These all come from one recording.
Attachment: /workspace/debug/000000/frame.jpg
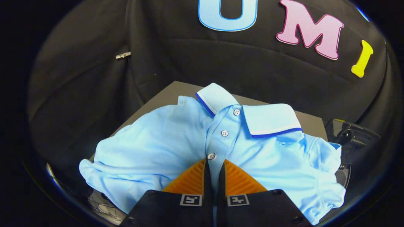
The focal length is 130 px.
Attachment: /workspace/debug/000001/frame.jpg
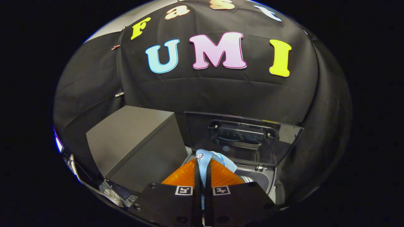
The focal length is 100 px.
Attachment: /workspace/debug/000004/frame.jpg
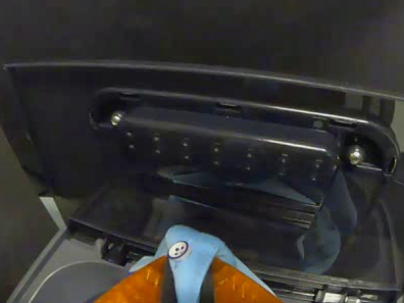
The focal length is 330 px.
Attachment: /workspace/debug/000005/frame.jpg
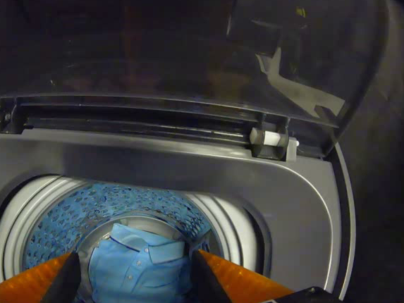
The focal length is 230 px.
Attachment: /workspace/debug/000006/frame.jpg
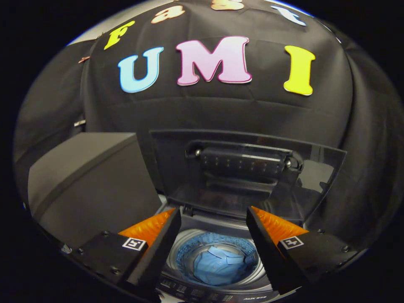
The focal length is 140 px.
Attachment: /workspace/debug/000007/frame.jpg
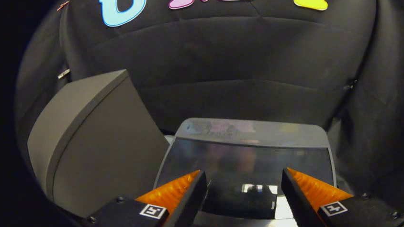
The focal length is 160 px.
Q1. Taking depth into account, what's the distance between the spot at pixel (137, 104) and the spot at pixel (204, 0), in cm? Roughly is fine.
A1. 52

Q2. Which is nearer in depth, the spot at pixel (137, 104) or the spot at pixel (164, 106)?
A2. spot at pixel (137, 104)

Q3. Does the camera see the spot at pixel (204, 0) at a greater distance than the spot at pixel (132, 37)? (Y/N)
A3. N.

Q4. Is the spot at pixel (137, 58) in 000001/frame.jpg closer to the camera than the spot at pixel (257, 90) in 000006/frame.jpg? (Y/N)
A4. N.

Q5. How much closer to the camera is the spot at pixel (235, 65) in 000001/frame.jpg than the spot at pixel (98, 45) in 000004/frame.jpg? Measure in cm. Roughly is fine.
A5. 12

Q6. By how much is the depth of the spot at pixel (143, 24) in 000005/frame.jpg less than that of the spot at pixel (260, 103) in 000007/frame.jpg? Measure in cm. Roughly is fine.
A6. 67

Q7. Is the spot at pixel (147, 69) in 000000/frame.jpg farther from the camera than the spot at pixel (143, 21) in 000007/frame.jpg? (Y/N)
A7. Y.

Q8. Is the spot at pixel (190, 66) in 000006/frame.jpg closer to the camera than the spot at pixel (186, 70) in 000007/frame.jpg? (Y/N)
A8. Y.

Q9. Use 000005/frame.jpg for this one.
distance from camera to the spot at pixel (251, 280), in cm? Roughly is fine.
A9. 11

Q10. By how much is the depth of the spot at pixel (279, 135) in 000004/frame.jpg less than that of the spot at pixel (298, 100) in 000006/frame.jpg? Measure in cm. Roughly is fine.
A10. 33

